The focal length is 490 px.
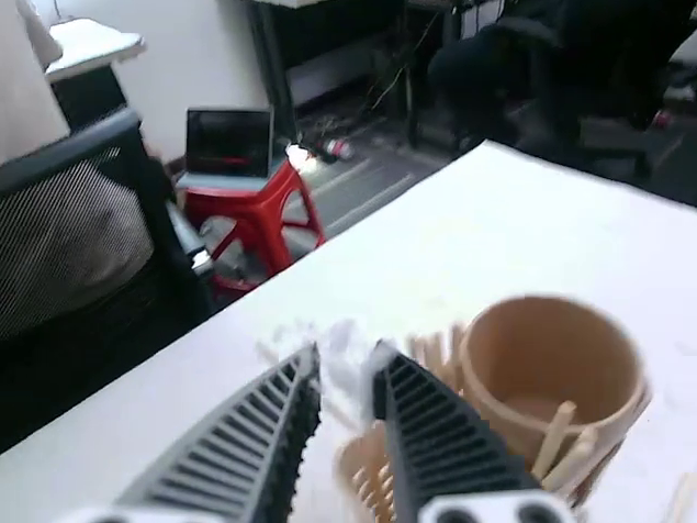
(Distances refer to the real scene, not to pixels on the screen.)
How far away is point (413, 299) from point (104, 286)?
0.420m

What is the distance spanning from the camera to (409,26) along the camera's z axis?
6.969ft

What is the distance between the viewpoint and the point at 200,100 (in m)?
2.210

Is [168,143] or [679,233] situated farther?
[168,143]

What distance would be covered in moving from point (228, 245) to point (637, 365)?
5.312 feet

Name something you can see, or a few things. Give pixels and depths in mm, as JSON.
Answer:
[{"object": "paper cup", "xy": [547, 366], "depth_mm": 265}]

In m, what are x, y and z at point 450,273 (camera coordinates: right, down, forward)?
(0.111, 0.013, 0.536)

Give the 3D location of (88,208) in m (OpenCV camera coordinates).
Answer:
(-0.308, -0.063, 0.591)

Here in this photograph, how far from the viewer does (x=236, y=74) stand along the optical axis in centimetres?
225.6

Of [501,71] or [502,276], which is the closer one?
[502,276]

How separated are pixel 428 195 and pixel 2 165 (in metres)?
0.467

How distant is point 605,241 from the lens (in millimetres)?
543

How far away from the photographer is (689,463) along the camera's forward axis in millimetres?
354

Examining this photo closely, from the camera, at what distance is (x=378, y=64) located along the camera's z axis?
2.446 m

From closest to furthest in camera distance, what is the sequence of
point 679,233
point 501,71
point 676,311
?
point 676,311
point 679,233
point 501,71

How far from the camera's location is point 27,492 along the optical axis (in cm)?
40.4

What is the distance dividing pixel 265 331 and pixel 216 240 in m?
1.415

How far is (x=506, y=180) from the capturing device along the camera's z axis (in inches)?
25.86
